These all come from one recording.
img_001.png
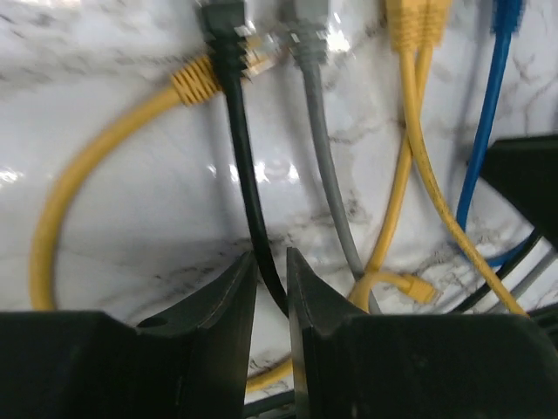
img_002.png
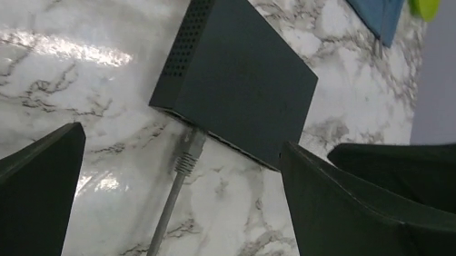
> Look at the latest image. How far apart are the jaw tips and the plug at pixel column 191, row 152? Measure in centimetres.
I'd put it at 9.6 cm.
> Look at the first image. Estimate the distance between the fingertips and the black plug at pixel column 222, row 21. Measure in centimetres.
9.1 cm away.
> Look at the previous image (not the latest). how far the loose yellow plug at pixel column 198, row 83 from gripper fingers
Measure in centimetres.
7.5 cm in a straight line.
